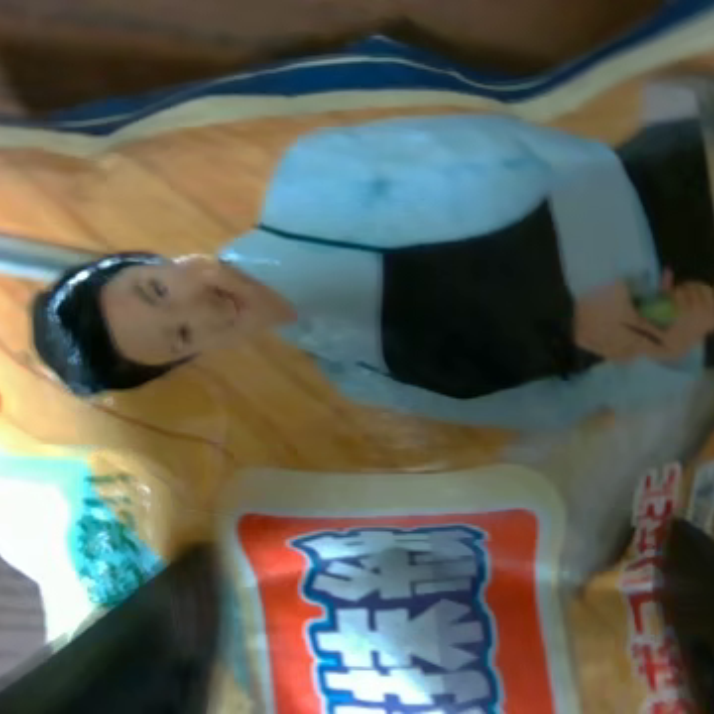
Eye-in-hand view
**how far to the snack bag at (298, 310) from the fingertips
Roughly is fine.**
Roughly 0.05 meters.

